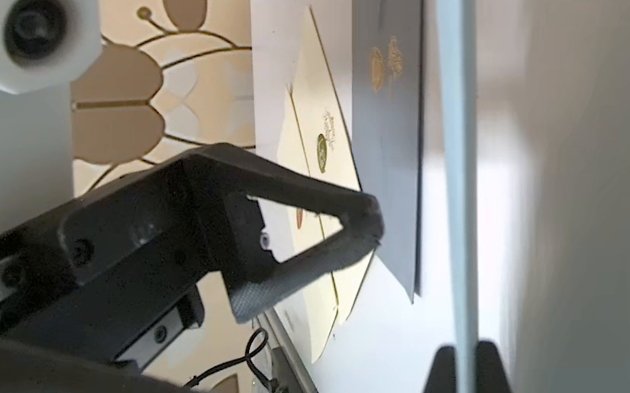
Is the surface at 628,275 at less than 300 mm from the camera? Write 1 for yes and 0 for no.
1
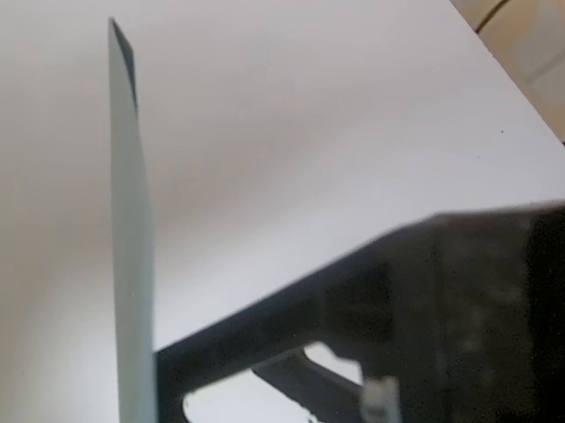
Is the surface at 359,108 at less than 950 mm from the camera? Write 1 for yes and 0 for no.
1
